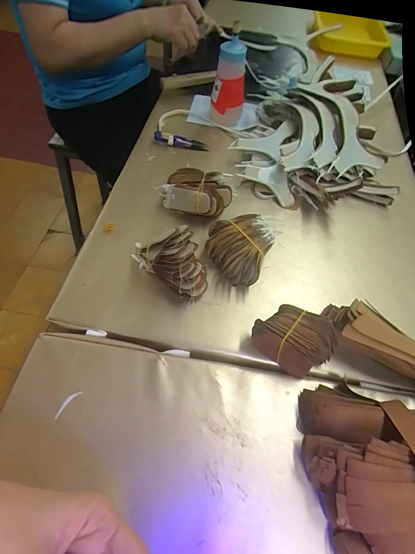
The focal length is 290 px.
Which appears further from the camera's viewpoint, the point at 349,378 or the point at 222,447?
the point at 349,378

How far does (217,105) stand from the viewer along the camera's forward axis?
0.527m

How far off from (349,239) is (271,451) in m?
0.315

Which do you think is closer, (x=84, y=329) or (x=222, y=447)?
(x=222, y=447)

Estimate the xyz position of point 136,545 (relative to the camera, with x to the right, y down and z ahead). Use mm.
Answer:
(-45, 170, 186)

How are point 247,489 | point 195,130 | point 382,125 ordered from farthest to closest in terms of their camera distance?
1. point 382,125
2. point 195,130
3. point 247,489

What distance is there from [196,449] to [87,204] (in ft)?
3.889

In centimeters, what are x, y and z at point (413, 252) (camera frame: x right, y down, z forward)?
(31.0, -3.7, 44.3)

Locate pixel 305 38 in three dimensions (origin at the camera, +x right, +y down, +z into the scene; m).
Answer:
(0.228, -0.554, 0.684)

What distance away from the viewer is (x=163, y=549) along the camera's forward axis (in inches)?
9.67

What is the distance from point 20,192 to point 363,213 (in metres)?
1.336

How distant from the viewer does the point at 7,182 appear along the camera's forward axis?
4.109ft

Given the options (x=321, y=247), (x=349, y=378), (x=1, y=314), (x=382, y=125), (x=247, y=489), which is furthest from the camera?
(x=1, y=314)

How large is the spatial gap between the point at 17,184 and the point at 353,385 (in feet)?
4.689

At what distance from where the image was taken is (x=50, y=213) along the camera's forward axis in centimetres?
126.9

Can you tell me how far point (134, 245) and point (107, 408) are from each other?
0.207m

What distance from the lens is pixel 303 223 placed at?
462mm

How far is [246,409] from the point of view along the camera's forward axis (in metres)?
0.308

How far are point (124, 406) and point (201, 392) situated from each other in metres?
0.080

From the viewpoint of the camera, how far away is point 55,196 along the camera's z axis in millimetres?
1234

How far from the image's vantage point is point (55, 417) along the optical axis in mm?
291

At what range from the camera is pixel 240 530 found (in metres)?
0.258
